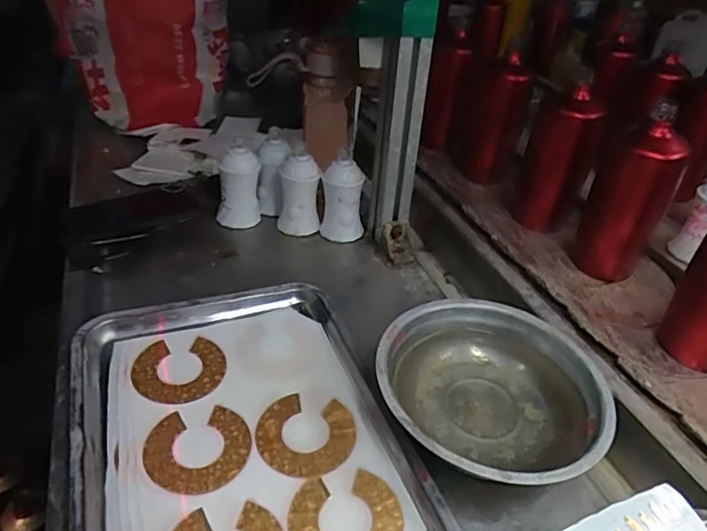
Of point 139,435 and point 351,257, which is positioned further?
point 351,257

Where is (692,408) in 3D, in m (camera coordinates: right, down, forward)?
(0.313, 0.132, 0.487)

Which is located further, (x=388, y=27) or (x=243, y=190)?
(x=243, y=190)

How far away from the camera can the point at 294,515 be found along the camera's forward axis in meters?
0.395

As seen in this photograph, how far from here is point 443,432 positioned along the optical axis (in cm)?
46.3

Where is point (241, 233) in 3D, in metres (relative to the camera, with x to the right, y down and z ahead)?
(-0.154, -0.045, 0.725)

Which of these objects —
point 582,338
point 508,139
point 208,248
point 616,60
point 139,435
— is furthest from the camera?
point 616,60

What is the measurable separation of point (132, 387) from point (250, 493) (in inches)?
6.21

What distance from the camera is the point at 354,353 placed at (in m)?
0.561

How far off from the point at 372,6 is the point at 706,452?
552mm

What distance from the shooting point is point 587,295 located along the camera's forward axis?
61.5 centimetres

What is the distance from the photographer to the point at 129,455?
0.421 metres

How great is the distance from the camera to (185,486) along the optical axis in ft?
1.336

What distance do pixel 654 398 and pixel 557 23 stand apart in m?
1.249

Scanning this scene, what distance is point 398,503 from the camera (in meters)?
0.408

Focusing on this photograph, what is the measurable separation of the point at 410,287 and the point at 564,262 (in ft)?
0.671

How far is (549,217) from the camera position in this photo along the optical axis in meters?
0.722

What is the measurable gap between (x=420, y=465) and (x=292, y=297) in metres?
0.241

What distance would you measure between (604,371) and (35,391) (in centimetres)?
152.3

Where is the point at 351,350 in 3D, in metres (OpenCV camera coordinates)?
(-0.002, 0.090, 0.561)

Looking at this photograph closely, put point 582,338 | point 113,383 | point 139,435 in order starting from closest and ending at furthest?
1. point 139,435
2. point 113,383
3. point 582,338

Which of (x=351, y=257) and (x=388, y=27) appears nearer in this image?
(x=388, y=27)

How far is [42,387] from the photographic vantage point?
4.889ft
